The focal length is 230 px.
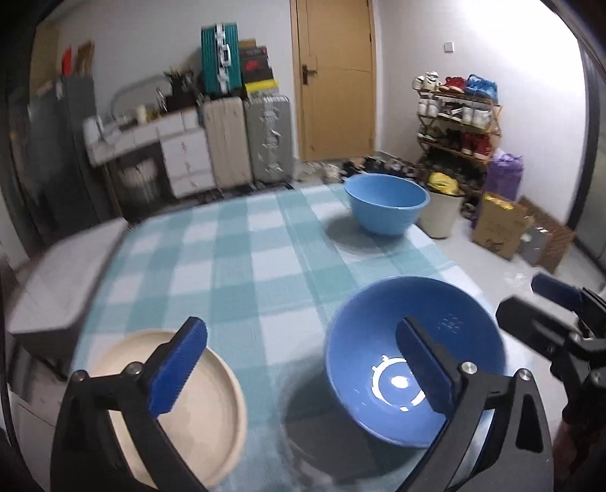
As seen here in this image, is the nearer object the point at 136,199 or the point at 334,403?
the point at 334,403

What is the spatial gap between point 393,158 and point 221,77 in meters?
1.847

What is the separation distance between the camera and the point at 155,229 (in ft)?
1.666

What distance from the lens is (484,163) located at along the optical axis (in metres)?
1.071

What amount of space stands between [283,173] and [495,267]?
164.1 centimetres

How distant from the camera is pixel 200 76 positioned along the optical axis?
1.267 metres

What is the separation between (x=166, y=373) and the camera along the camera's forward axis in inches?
2.64

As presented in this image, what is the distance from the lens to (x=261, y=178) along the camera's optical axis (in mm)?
1755

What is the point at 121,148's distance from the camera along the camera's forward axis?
1198 mm

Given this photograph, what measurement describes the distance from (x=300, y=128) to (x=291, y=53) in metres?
0.801

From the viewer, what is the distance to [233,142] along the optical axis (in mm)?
1523

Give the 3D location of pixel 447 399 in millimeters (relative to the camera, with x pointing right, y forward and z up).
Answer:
(50, 57, -51)

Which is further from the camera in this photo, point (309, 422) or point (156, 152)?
point (156, 152)

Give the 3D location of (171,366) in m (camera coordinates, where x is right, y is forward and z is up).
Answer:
(-0.050, 0.071, -0.044)

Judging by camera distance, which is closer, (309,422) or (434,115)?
(309,422)

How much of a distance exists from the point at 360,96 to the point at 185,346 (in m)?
2.675

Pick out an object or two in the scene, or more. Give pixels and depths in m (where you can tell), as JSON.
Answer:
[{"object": "bin", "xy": [439, 216], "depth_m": 1.088}, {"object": "pale bench", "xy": [64, 280]}, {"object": "checked tablecloth", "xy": [264, 265], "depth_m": 0.385}, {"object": "cardboard box", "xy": [500, 223], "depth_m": 0.941}, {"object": "dark blue bowl", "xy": [360, 344], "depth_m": 0.203}, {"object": "light blue bowl", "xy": [386, 202]}]

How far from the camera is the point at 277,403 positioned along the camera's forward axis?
0.675 feet
